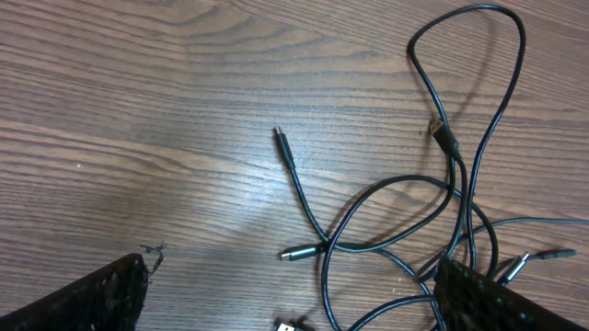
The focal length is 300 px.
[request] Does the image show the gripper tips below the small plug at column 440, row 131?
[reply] Yes.
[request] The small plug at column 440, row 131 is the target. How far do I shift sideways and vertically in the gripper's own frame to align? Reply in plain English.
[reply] Shift 5.4 inches to the right and 0.9 inches down.
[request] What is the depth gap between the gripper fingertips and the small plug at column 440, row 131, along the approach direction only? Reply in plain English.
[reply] Looks like 7.7 inches.
